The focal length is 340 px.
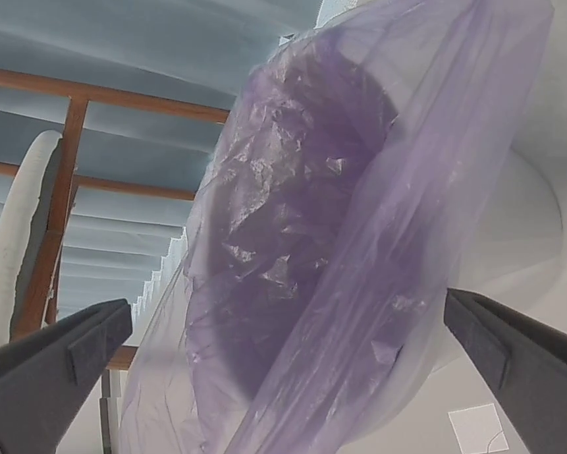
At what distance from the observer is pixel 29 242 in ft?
1.181

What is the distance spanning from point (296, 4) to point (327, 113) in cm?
43.3

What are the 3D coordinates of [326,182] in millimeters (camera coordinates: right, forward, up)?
(27, 218, 28)

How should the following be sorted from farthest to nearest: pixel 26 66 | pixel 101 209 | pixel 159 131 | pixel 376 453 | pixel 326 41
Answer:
pixel 101 209, pixel 159 131, pixel 26 66, pixel 376 453, pixel 326 41

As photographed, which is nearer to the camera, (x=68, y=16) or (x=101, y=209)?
(x=68, y=16)

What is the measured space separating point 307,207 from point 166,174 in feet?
2.361

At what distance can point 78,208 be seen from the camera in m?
0.900

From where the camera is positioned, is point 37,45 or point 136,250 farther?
point 136,250

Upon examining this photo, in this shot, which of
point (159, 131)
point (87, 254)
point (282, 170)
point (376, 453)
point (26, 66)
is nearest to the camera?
point (282, 170)

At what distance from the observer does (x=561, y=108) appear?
247mm

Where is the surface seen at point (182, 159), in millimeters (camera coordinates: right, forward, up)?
(-253, 831, 163)

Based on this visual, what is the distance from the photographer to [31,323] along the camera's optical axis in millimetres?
354

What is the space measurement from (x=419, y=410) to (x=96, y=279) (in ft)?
4.720

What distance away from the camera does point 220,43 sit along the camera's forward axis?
1.902 ft

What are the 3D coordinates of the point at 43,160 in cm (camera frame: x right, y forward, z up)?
(-32.7, 40.5, 7.4)

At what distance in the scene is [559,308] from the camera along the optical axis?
10.10 inches

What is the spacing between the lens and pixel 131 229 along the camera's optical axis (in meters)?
1.066

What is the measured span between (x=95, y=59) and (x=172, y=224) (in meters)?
0.635

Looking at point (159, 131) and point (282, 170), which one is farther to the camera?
point (159, 131)

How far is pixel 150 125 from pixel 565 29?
717 millimetres

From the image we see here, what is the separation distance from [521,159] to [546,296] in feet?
0.419

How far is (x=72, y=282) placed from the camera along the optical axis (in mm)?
1421

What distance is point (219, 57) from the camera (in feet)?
1.943
